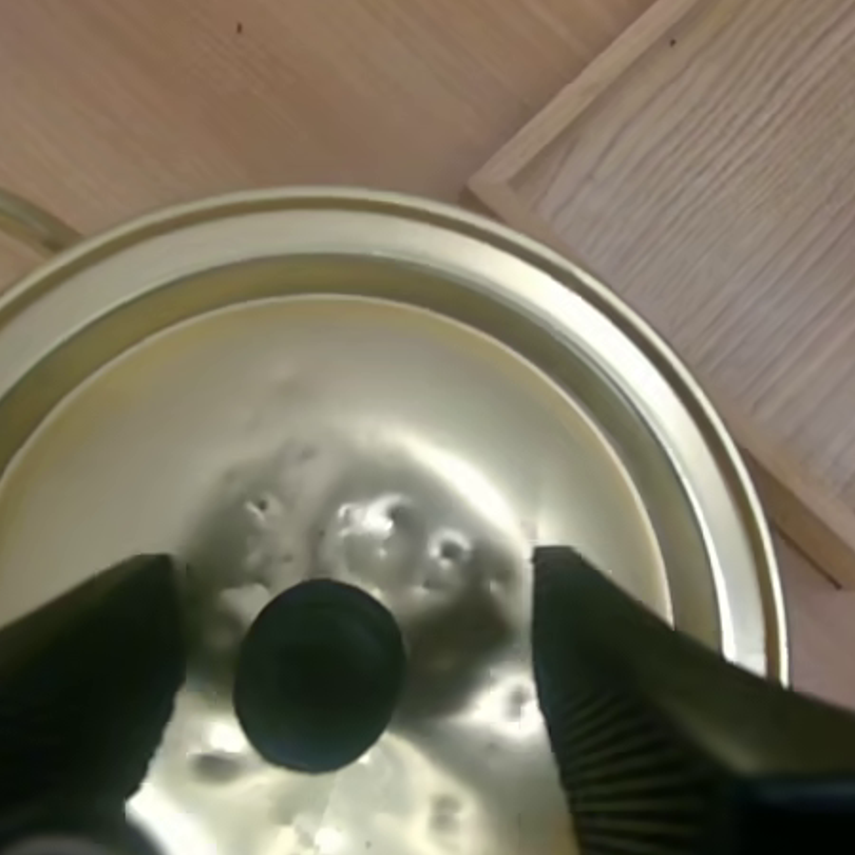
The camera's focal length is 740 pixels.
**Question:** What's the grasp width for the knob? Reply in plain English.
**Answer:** I'd say 25 millimetres.

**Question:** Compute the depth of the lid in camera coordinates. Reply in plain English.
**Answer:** I'd estimate 140 millimetres.

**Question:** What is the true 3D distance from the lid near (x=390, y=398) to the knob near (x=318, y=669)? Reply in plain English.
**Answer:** That's roughly 52 millimetres.

